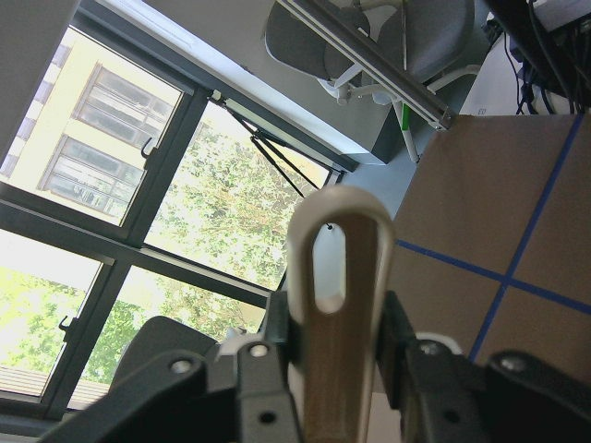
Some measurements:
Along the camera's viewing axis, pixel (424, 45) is 1.69 metres out.
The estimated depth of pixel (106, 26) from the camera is 1.95 metres.
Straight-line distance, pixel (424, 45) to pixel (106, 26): 1.42 metres.
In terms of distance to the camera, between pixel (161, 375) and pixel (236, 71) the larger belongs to pixel (236, 71).
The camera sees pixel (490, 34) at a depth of 0.90 metres.
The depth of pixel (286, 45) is 1.77 metres.
